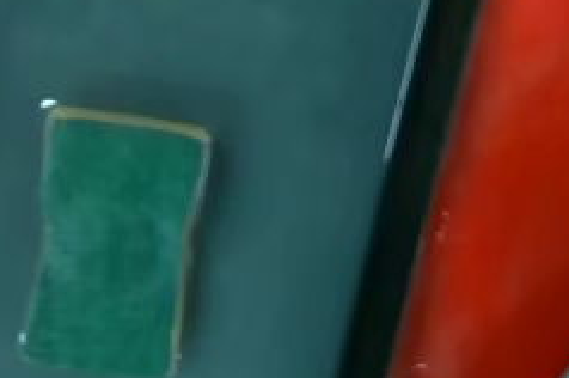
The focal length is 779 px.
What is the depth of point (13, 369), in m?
0.302
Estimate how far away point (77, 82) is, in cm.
28.9
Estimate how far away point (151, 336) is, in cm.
27.8
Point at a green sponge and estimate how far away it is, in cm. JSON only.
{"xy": [117, 242], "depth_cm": 27.2}
